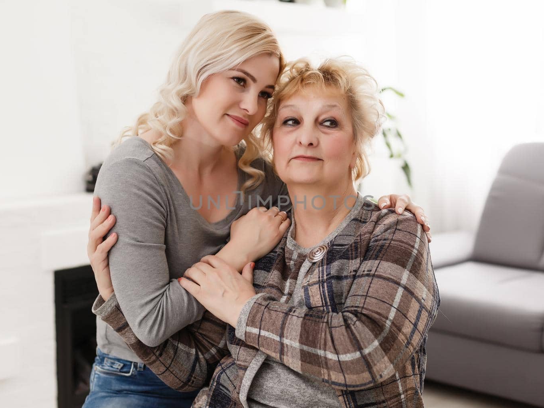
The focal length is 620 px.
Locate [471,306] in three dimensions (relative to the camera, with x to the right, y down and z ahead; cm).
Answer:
(85, 44, 265)

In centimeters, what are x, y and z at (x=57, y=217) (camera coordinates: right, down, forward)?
(-94, 6, 275)

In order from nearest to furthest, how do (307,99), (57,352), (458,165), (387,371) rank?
1. (387,371)
2. (307,99)
3. (57,352)
4. (458,165)

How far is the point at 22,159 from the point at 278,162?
1.75 m

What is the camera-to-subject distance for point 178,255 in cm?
152

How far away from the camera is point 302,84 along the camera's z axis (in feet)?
4.81

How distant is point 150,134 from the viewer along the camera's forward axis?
1.56m

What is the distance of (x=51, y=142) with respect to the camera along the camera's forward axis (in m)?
2.86

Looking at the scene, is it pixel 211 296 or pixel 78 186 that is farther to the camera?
pixel 78 186

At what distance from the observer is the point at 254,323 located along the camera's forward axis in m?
1.29

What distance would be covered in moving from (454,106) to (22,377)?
3.00m

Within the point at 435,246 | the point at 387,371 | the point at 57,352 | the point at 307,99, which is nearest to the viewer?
the point at 387,371

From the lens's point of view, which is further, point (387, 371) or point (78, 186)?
point (78, 186)

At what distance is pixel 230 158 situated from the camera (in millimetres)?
1741

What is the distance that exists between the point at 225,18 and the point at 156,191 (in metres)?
0.44

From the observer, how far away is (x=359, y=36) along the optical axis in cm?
435

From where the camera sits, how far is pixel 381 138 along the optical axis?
4.48 m

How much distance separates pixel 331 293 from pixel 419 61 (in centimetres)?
323

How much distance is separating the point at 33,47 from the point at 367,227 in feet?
6.54

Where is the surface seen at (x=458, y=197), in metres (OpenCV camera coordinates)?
(1.25, -0.04, 4.15)

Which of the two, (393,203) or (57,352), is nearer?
(393,203)

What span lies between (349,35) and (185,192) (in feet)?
9.99

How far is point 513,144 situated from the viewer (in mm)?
3820
